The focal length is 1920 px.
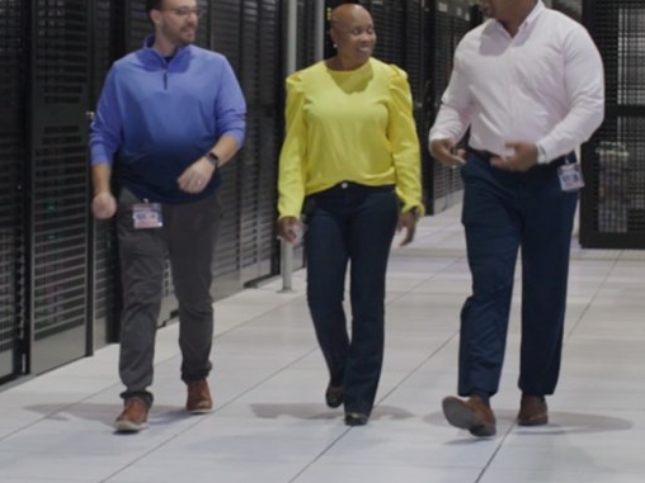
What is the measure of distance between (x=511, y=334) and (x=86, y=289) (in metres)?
2.22

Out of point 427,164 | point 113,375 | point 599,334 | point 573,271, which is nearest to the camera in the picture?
point 113,375

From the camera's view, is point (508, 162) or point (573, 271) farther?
point (573, 271)

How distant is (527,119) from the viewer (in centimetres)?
623

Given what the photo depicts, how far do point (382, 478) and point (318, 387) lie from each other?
6.06 ft

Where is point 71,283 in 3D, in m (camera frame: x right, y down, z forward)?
(-1.05, 0.18, 8.05)

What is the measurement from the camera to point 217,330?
9.25m

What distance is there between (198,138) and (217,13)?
13.4 feet

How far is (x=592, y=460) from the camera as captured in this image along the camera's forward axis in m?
5.90

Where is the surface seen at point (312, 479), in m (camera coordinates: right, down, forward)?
(-0.03, 0.69, 5.55)

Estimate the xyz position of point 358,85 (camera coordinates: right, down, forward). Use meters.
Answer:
(0.12, -0.53, 6.48)

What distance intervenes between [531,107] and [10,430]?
202cm

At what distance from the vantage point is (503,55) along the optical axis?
6286 mm

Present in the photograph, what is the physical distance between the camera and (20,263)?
7.46m

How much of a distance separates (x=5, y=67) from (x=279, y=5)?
16.1 ft

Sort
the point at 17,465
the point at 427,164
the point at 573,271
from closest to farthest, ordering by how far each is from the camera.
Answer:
the point at 17,465
the point at 573,271
the point at 427,164

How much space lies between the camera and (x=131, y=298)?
637cm

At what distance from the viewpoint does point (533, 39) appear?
628 cm

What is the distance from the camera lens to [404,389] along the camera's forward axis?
7.38 m

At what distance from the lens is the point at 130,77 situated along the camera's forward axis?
252 inches

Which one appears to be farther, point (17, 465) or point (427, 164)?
point (427, 164)

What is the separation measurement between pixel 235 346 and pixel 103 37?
1.50m

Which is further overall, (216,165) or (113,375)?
(113,375)
